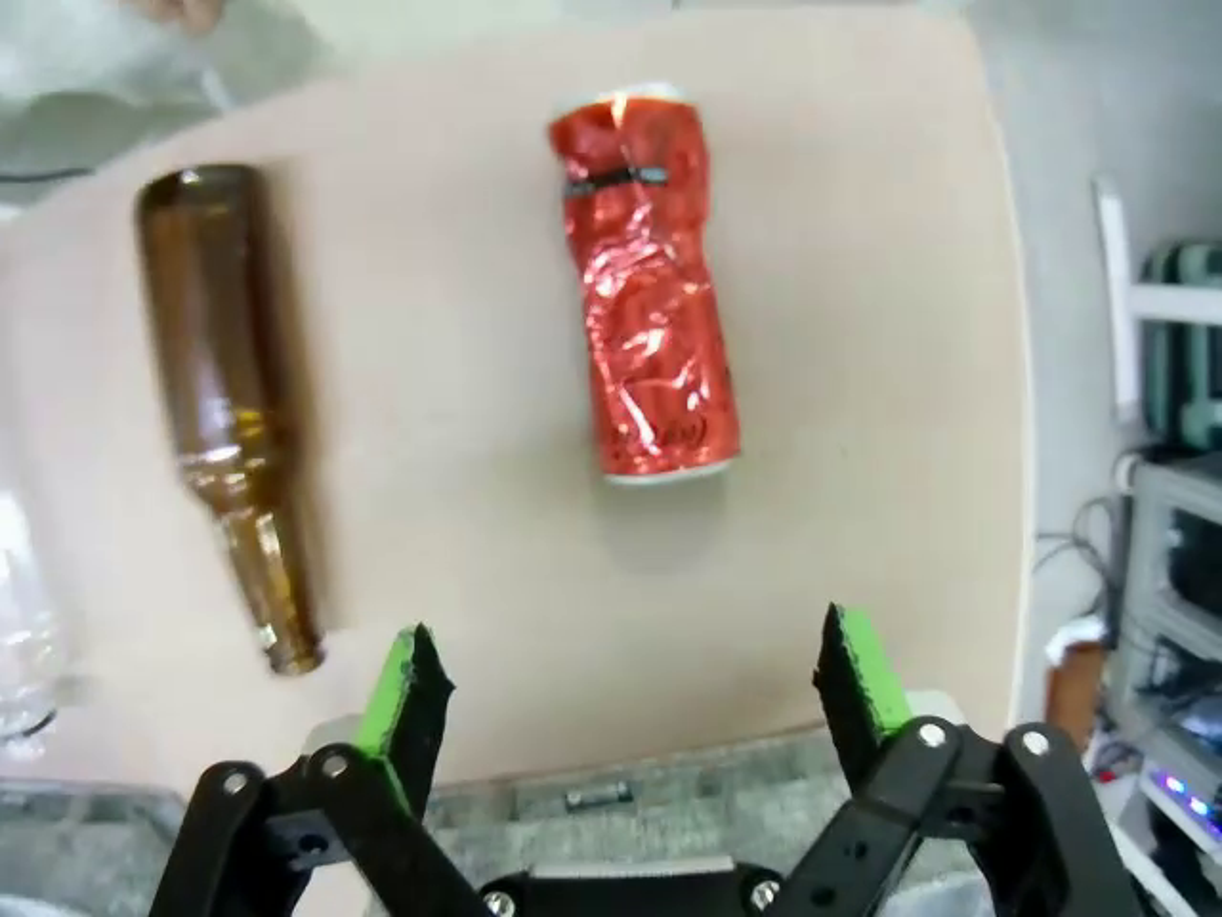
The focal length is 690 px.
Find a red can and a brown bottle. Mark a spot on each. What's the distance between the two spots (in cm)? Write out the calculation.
Red can: at (631, 148), depth ≈ 19.9 cm
Brown bottle: at (197, 214), depth ≈ 20.1 cm
Offset across the image ≈ 15.2 cm
Depth offset = 20.1 − 19.9 = 0.2 cm
Straight-line distance = √(offset across the image² + depth offset²) = √(15.2² + 0.2²) = 15.2 cm
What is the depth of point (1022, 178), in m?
1.027
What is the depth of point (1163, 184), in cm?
101.8
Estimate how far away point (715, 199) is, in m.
0.245
